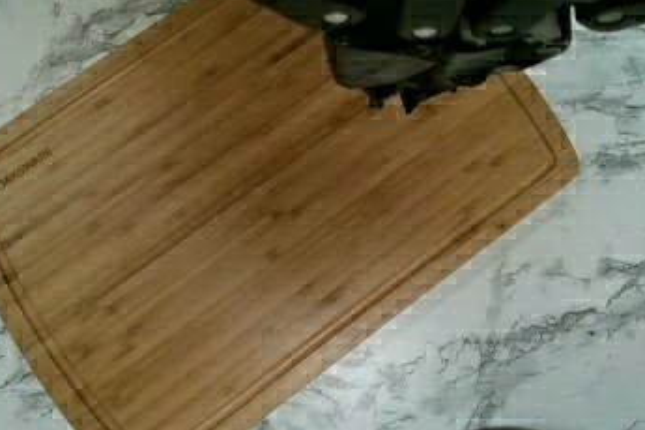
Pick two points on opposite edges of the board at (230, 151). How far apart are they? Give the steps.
Physical size ≈ 29.4 cm
Endpoints: (146, 30), (360, 339)
Size in pixels = √((360 − 146)² + (339 − 30)²) = 376 px
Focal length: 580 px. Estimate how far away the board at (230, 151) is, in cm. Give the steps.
Depth = focal length × physical size / size in pixels = 580 × 29.4 / 376 = 45.4 cm
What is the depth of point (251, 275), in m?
0.420
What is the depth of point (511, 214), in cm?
42.4
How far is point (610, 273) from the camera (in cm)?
42.8
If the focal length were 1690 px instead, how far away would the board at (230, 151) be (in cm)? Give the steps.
Depth = focal length × physical size / size in pixels = 1690 × 29.4 / 376 = 132.1 cm
